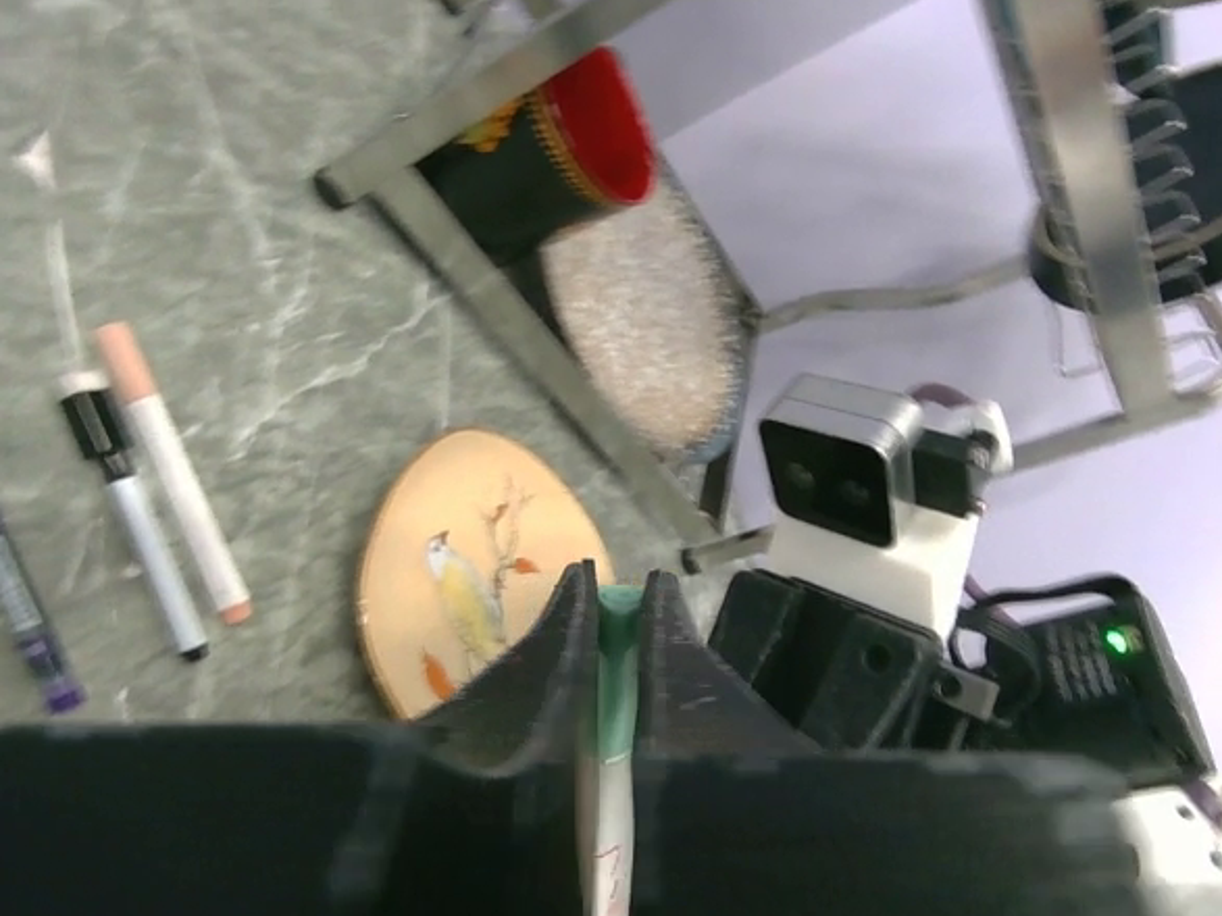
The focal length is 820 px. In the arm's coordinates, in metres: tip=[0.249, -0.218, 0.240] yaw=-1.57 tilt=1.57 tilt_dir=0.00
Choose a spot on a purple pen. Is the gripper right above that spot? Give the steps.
Purple pen: at (38, 646)
Going straight down, the gripper lands at: (0, 789)
Error right in the picture ≈ -0.013 m, ignoring height (the point only appears right of the landing spot because of the viewpoint)
Error up in the picture ≈ 0.039 m
Picture right, in the arm's axes = (cos(yaw), sin(yaw)) = (cos(-1.57), sin(-1.57)) = (0.001, -1.000)
Picture up, in the arm's axes = (-sin(yaw), cos(yaw)) = (1.000, 0.001)
Move = error right × picture right + error up × picture up = -0.013 × (0.001, -1.000) + 0.039 × (1.000, 0.001) = (0.039, 0.013) m
New position = tip + move = (0.249, -0.218) + (0.039, 0.013) = (0.288, -0.205) m
Length of the move = √(0.039² + 0.013²) = 0.041 m
Lined up (within 0.02 m)? 0.041 ≥ 0.02, so no
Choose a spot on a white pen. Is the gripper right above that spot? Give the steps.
White pen: at (128, 365)
Going straight down, the gripper lands at: (0, 789)
Error right in the picture ≈ -0.035 m, ignoring height (the point only appears right of the landing spot because of the viewpoint)
Error up in the picture ≈ 0.146 m
Picture right, in the arm's axes = (cos(yaw), sin(yaw)) = (cos(-1.57), sin(-1.57)) = (0.001, -1.000)
Picture up, in the arm's axes = (-sin(yaw), cos(yaw)) = (1.000, 0.001)
Move = error right × picture right + error up × picture up = -0.035 × (0.001, -1.000) + 0.146 × (1.000, 0.001) = (0.146, 0.035) m
New position = tip + move = (0.249, -0.218) + (0.146, 0.035) = (0.395, -0.183) m
Length of the move = √(0.146² + 0.035²) = 0.150 m
Lined up (within 0.02 m)? 0.150 ≥ 0.02, so no
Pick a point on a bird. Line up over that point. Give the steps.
Bird: at (473, 611)
Going straight down, the gripper lands at: (0, 789)
Error right in the picture ≈ 0.160 m
Error up in the picture ≈ 0.140 m
Picture right, in the arm's axes = (cos(yaw), sin(yaw)) = (cos(-1.57), sin(-1.57)) = (0.001, -1.000)
Picture up, in the arm's axes = (-sin(yaw), cos(yaw)) = (1.000, 0.001)
Move = error right × picture right + error up × picture up = 0.160 × (0.001, -1.000) + 0.140 × (1.000, 0.001) = (0.140, -0.160) m
New position = tip + move = (0.249, -0.218) + (0.140, -0.160) = (0.389, -0.378) m
Length of the move = √(0.140² + (-0.160)²) = 0.213 m
Already lined up (within 0.02 m)? 0.213 ≥ 0.02, so no
